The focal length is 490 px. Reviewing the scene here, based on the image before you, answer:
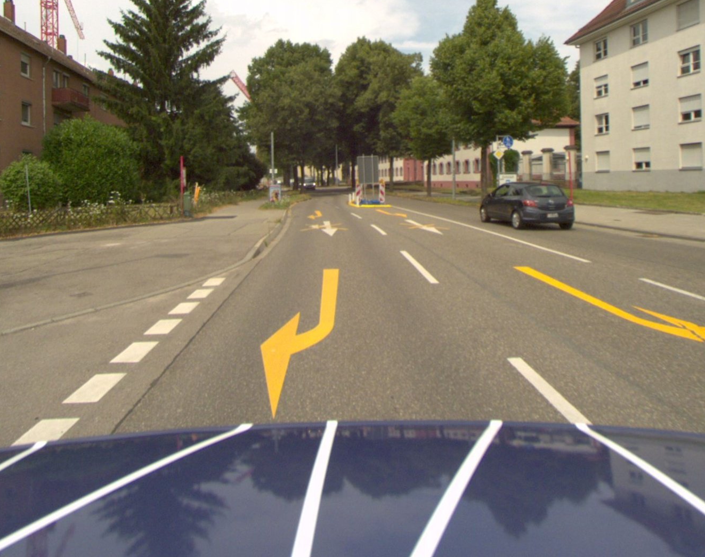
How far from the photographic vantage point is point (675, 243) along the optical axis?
41.7ft

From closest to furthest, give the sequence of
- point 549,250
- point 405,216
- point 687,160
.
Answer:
1. point 549,250
2. point 405,216
3. point 687,160

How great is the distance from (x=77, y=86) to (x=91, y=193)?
42.4 feet

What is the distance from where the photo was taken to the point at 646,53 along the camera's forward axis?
2919 centimetres

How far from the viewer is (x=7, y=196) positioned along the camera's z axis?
64.8ft

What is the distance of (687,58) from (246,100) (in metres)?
43.1

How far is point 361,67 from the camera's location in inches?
1961

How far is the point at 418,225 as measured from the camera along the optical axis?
1688cm

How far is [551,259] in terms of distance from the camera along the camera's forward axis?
32.6ft

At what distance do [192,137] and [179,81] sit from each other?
4.60 metres

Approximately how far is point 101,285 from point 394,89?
41.0 meters

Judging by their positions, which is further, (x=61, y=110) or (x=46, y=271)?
(x=61, y=110)

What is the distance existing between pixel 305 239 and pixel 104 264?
5.35m

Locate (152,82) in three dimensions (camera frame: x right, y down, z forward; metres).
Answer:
(-12.54, -12.05, 28.04)

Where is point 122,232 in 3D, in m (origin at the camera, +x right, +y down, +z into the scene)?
(-7.08, -1.40, 14.67)

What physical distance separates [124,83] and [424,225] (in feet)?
77.0

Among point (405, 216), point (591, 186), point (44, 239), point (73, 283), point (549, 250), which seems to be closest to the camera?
point (73, 283)

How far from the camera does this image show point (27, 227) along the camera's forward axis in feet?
45.6

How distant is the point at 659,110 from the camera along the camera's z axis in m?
29.0

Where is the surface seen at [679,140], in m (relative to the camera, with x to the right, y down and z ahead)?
(19.05, -8.08, 28.10)

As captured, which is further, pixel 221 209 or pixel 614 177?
pixel 614 177

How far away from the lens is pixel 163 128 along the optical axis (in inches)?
1150

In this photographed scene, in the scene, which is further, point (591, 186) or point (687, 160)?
point (591, 186)
